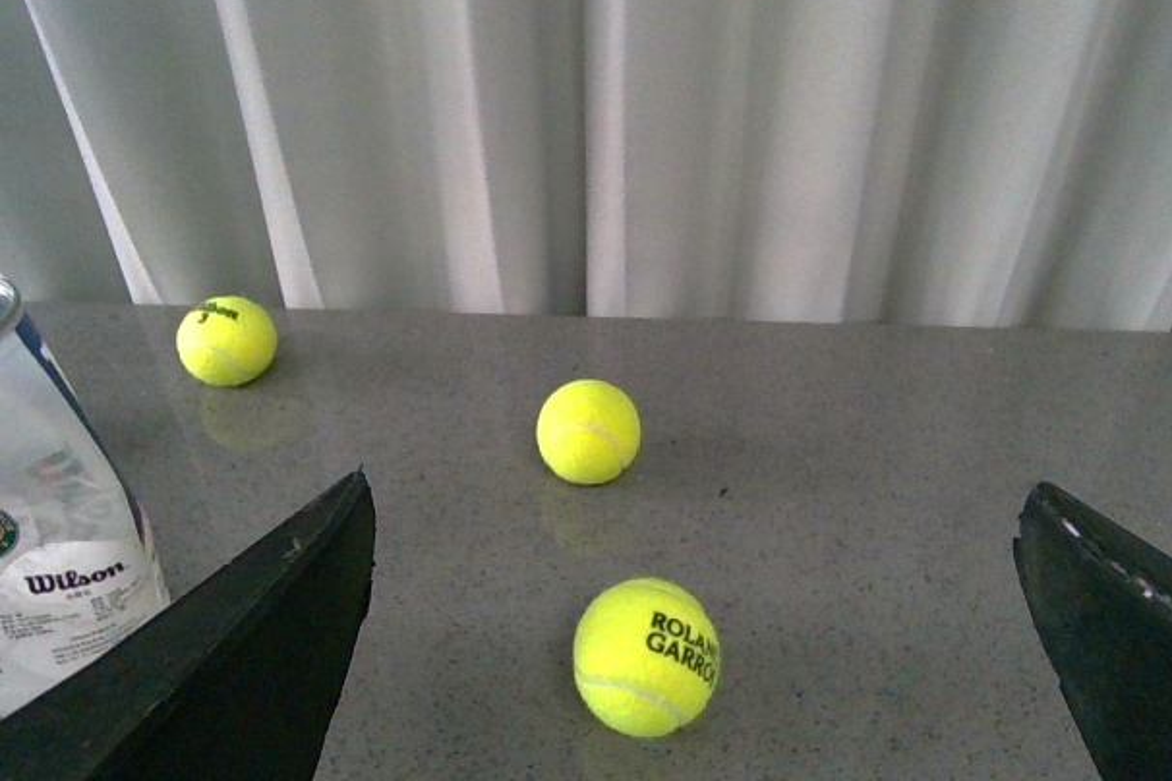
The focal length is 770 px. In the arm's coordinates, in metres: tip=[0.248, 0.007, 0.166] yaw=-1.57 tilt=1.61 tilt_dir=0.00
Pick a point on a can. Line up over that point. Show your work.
Can: at (58, 513)
Where the gripper would land: below the picture
Gap right in the picture ≈ -0.216 m
Gap up in the picture ≈ 0.136 m
Picture right, in the arm's axes = (cos(yaw), sin(yaw)) = (cos(-1.57), sin(-1.57)) = (0.001, -1.000)
Picture up, in the arm's axes = (-sin(yaw), cos(yaw)) = (1.000, 0.001)
Move = gap right × picture right + gap up × picture up = -0.216 × (0.001, -1.000) + 0.136 × (1.000, 0.001) = (0.136, 0.216) m
Target = tip + move = (0.248, 0.007) + (0.136, 0.216) = (0.384, 0.223) m
Length of the move = √(0.136² + 0.216²) = 0.255 m
Lined up before moving (within 0.02 m)? 0.255 ≥ 0.02, so no
